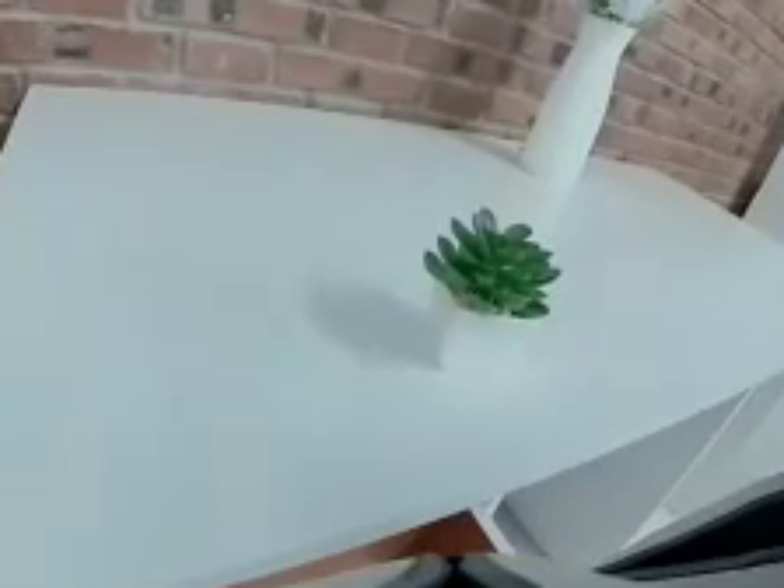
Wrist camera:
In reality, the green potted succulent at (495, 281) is 63 mm wide.
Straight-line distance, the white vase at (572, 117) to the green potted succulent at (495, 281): 542 mm.
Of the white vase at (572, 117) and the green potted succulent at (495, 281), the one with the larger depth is the white vase.
